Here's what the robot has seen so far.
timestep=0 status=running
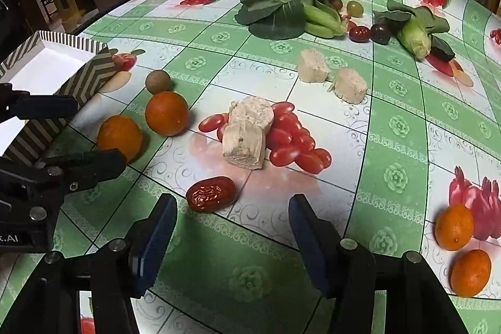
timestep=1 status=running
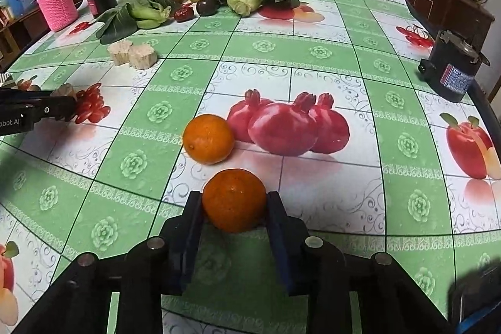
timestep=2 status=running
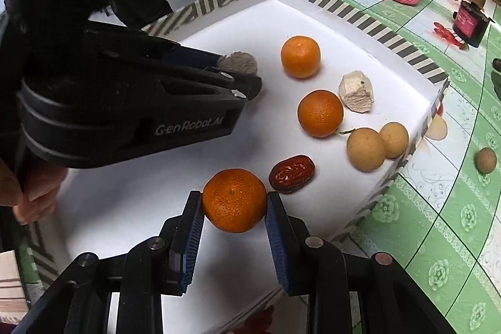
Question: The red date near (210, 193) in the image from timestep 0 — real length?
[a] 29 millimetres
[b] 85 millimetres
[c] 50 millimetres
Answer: a

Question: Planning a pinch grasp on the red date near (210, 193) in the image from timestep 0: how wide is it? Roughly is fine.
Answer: 19 millimetres

